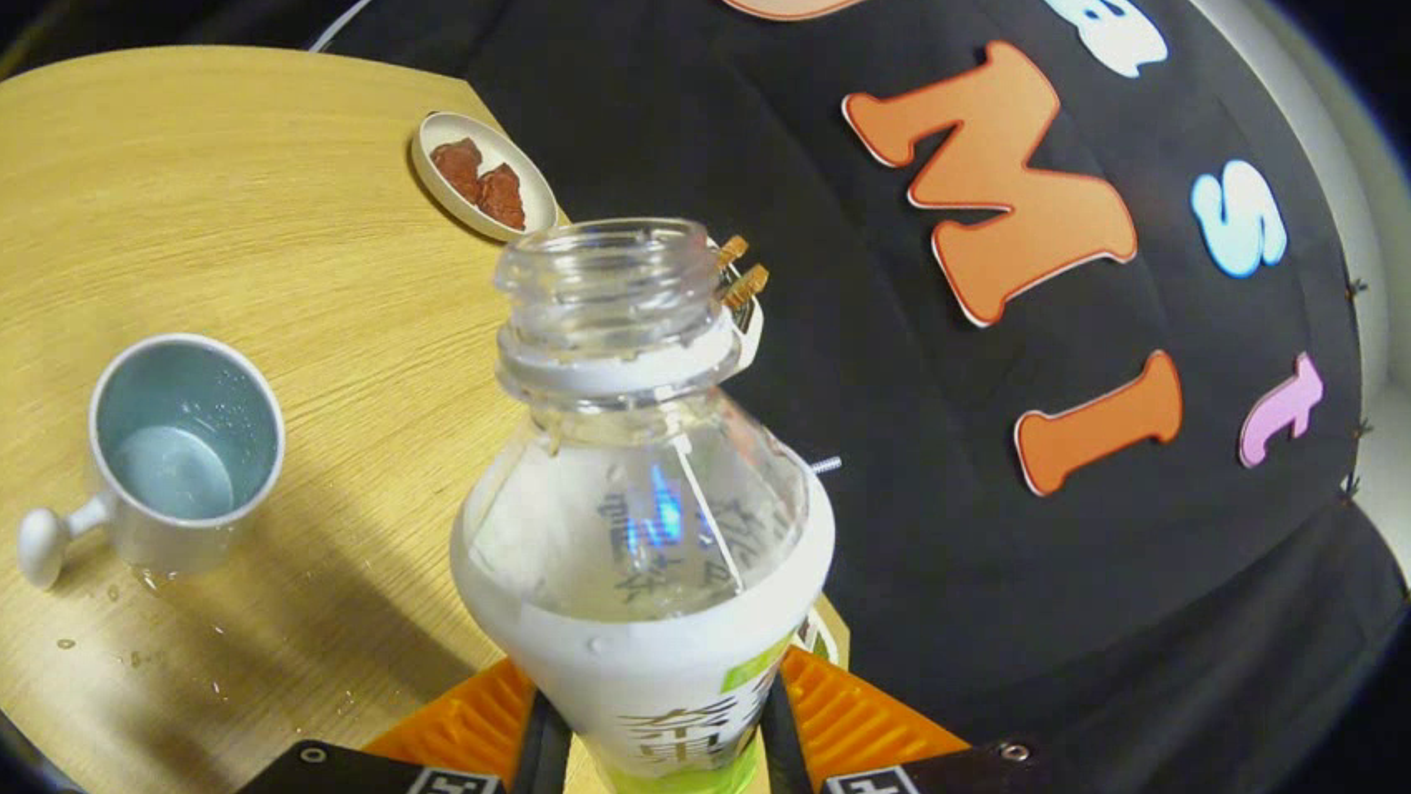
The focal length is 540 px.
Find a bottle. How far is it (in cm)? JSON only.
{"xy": [643, 525], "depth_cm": 7.2}
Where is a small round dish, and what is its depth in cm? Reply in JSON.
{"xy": [444, 127], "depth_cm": 52.8}
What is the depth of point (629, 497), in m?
0.073
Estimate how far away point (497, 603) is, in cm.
7.5
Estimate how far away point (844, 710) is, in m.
0.099
